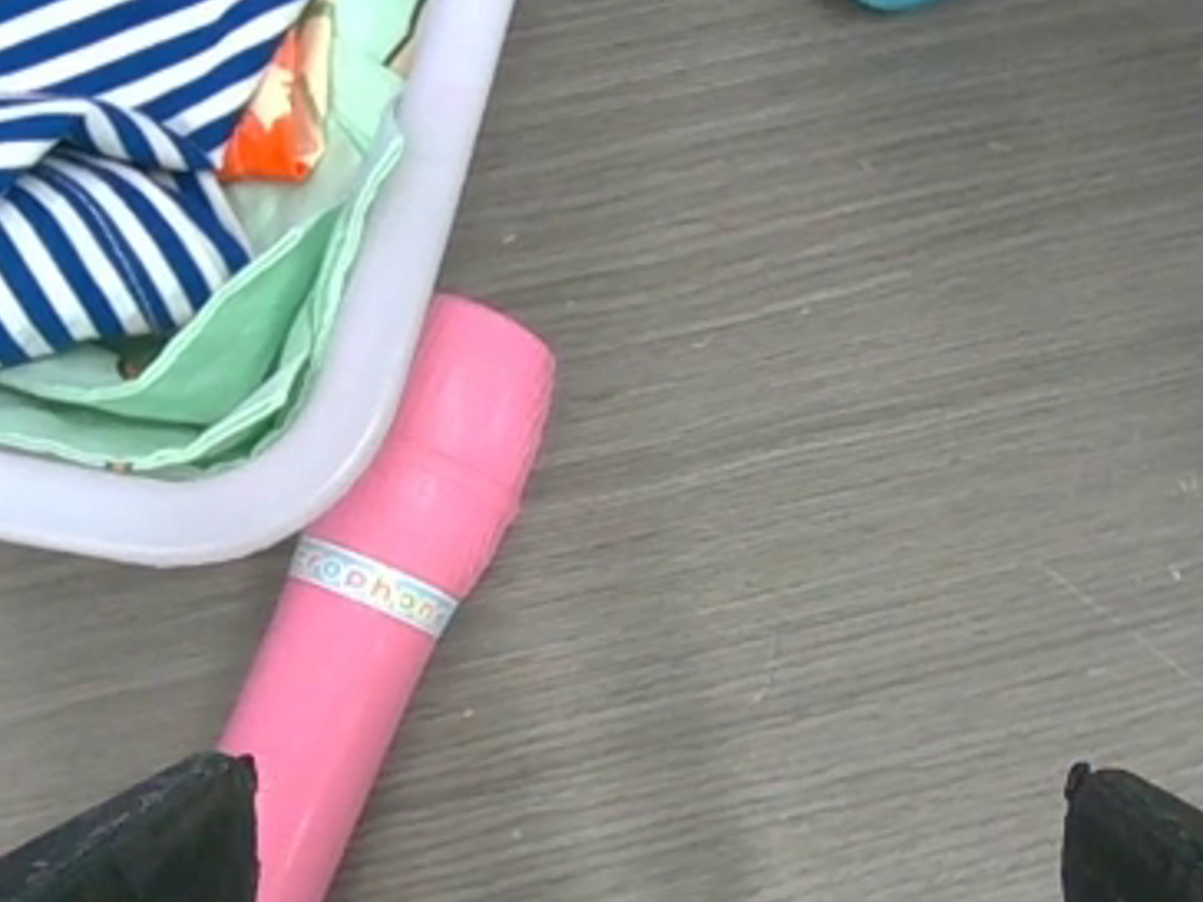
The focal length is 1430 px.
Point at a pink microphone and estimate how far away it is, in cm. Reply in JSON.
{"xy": [371, 639], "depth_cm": 29.9}
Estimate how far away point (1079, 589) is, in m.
0.346
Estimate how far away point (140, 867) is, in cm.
11.6
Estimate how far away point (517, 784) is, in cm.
33.1
